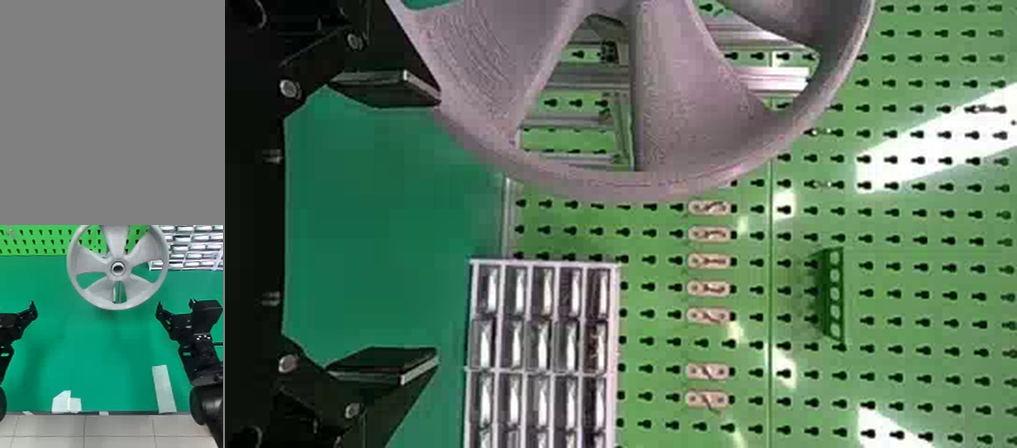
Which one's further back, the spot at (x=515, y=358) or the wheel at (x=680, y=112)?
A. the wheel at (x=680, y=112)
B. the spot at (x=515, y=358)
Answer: B. the spot at (x=515, y=358)
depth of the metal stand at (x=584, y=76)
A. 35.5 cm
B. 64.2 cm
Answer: A. 35.5 cm
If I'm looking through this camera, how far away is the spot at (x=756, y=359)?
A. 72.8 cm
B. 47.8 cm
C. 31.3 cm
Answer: A. 72.8 cm
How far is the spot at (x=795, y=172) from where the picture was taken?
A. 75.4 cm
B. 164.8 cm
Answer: A. 75.4 cm
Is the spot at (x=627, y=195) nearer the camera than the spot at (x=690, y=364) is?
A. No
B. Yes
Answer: B. Yes
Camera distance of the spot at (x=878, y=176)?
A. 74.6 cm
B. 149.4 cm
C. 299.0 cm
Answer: A. 74.6 cm
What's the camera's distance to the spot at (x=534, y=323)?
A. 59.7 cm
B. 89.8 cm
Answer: A. 59.7 cm
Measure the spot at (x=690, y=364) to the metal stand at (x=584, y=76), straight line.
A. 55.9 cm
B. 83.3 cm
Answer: A. 55.9 cm
